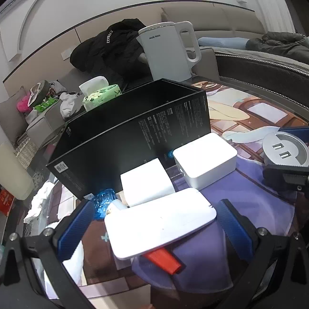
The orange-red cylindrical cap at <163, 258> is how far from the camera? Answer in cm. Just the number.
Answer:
8.3
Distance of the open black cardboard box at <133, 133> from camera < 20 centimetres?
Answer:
Yes.
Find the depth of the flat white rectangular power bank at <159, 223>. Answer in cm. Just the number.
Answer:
9.8
